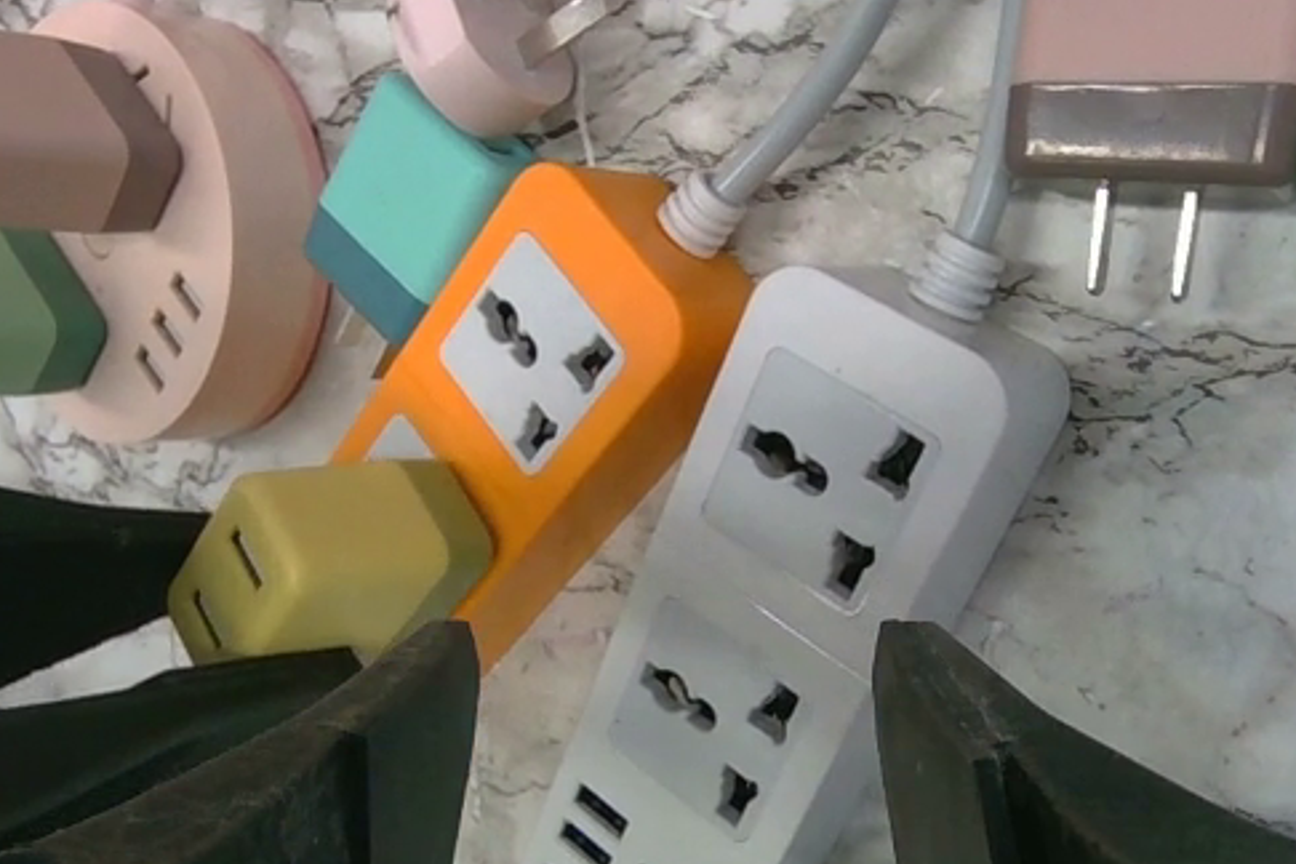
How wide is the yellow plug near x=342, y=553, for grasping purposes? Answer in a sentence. To grasp the yellow plug near x=342, y=553, the gripper must open about 0.032 m.
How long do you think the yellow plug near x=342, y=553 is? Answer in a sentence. End to end, the yellow plug near x=342, y=553 spans about 0.054 m.
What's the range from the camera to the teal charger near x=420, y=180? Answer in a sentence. From where the picture was taken, the teal charger near x=420, y=180 is about 0.230 m away.
